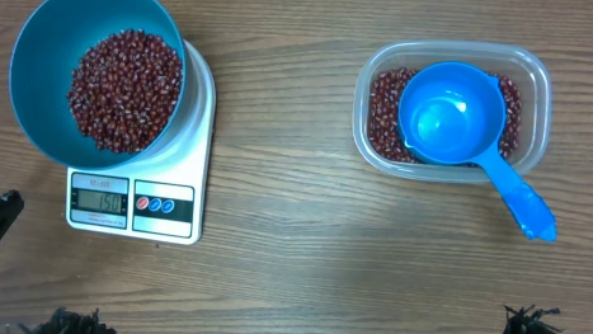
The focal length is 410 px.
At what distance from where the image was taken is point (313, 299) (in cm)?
42.2

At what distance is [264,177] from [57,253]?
0.835 ft

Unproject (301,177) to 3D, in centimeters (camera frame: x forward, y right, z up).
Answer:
(43.4, 0.5, -1.1)

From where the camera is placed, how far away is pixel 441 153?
0.388 metres

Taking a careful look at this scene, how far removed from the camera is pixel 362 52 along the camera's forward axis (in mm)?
437

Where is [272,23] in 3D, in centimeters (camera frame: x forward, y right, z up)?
(45.3, -2.6, 15.4)

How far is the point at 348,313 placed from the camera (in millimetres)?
416

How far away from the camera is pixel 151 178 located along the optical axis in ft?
1.422

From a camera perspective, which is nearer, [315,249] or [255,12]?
[315,249]

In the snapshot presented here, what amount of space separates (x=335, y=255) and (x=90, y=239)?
0.275 m

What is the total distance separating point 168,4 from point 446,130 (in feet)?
1.087

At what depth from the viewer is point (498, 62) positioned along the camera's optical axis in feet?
1.192

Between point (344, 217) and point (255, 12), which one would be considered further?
point (255, 12)

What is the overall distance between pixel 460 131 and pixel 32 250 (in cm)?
48.2

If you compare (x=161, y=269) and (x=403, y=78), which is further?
(x=161, y=269)

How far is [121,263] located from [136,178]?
100 mm

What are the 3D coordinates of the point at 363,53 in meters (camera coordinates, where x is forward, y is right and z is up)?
(0.436, 0.071, 0.118)

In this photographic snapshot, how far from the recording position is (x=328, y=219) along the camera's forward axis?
1.400 ft

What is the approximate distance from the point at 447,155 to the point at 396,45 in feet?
0.362

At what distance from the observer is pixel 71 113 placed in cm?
41.8

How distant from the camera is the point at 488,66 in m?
0.371
